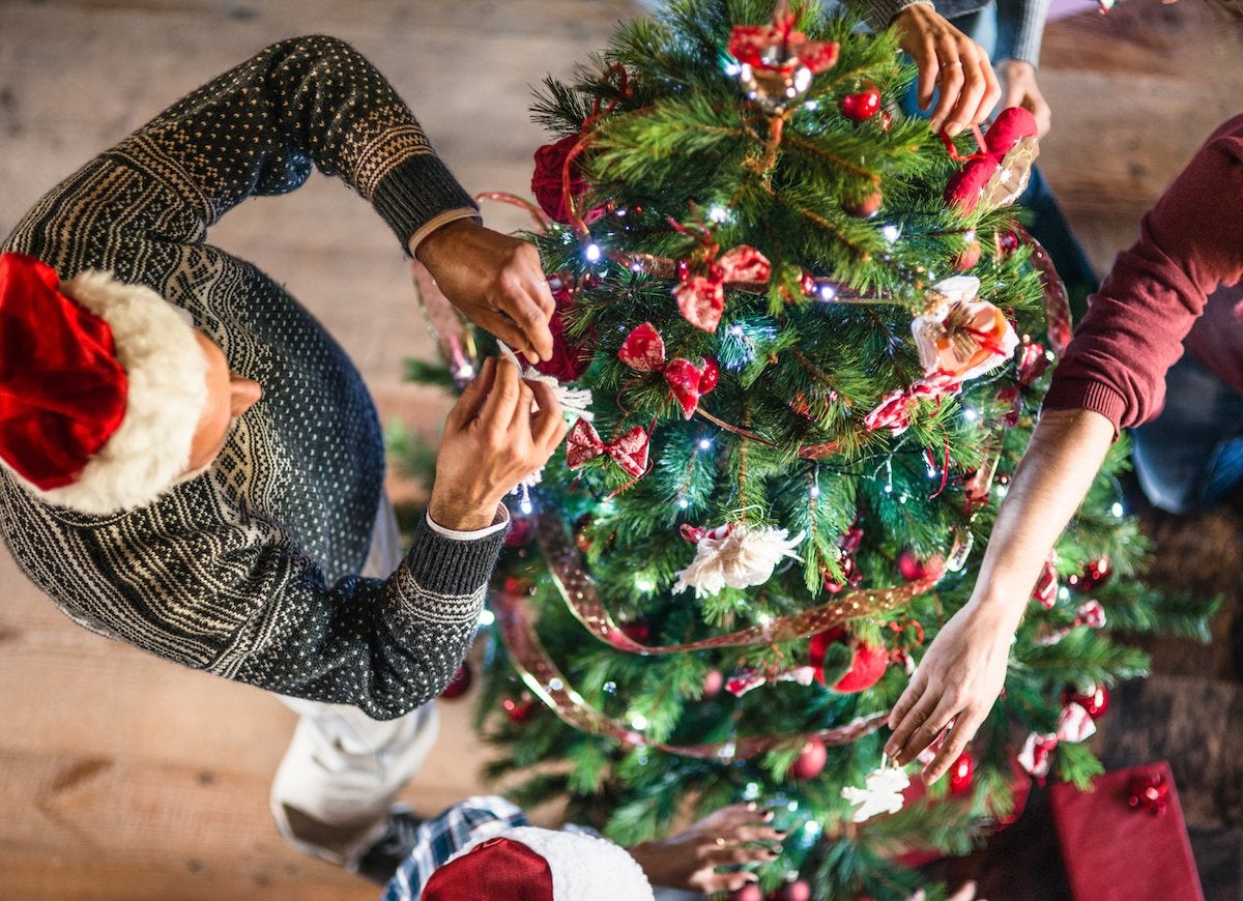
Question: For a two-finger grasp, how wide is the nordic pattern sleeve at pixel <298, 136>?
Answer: To fit around the nordic pattern sleeve at pixel <298, 136>, the fingers should spread 5.8 in.

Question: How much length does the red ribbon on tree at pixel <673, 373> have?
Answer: The span of the red ribbon on tree at pixel <673, 373> along its longest direction is 3.4 in.

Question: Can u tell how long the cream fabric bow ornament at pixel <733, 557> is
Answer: The maximum extent of the cream fabric bow ornament at pixel <733, 557> is roughly 5.1 in.

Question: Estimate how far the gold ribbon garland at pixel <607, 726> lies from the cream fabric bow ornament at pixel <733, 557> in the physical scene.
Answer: A straight line from the cream fabric bow ornament at pixel <733, 557> to the gold ribbon garland at pixel <607, 726> would be 16.9 in long.

